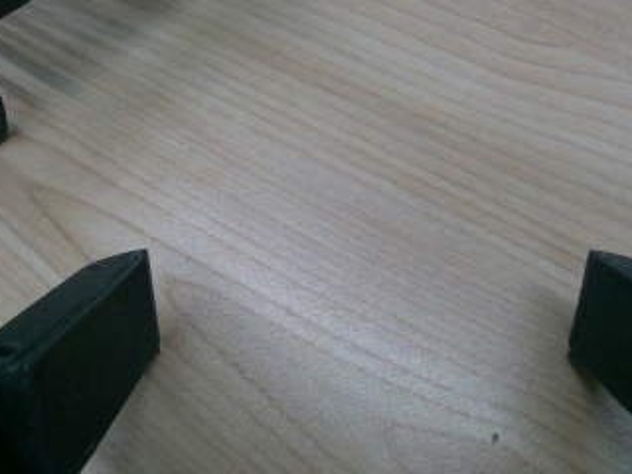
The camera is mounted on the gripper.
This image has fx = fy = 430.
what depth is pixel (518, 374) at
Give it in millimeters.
105
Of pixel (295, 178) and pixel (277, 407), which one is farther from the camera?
pixel (295, 178)
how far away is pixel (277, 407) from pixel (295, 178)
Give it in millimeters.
68
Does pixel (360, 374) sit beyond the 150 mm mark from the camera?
No
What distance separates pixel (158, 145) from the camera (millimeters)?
144
